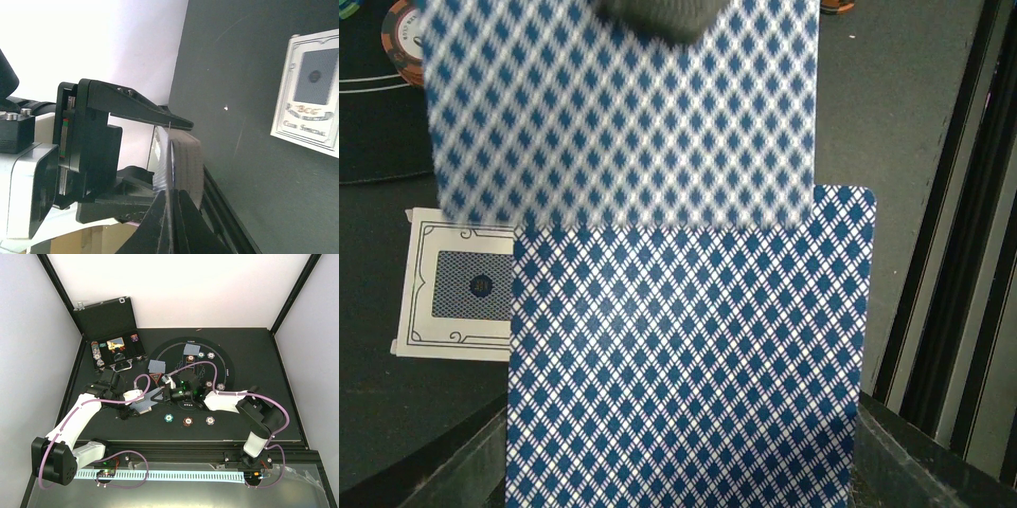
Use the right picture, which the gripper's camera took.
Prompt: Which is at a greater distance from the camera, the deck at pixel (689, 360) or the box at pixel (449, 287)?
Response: box

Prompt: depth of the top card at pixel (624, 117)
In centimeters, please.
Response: 6.8

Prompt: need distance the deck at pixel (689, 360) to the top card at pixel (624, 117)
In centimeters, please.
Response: 4.3

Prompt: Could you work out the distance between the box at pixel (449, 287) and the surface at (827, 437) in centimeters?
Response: 16.2

